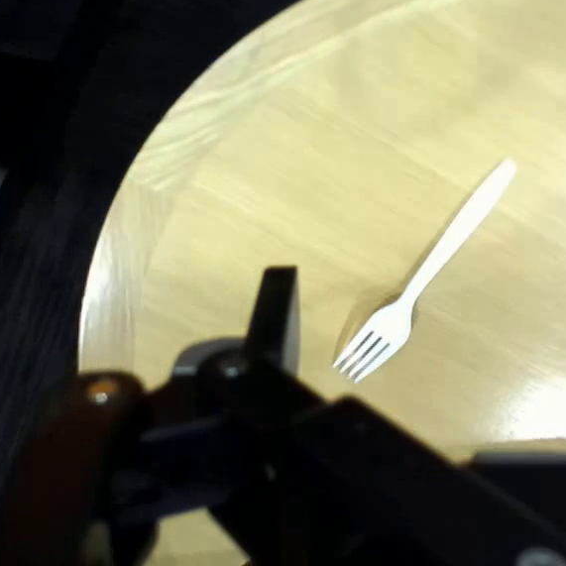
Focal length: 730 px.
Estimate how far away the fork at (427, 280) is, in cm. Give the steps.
Actual size: about 15.4 cm
Endpoints: (347, 377), (513, 178)
Apparent size = sqrt((513 - 347)^2 + (377 - 178)^2) = 259 px
Depth = focal length * actual size / apparent size = 730 * 15.4 / 259 = 43.4 cm
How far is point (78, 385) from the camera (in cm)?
10.7
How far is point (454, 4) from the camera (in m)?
0.413
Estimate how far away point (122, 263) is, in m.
0.411
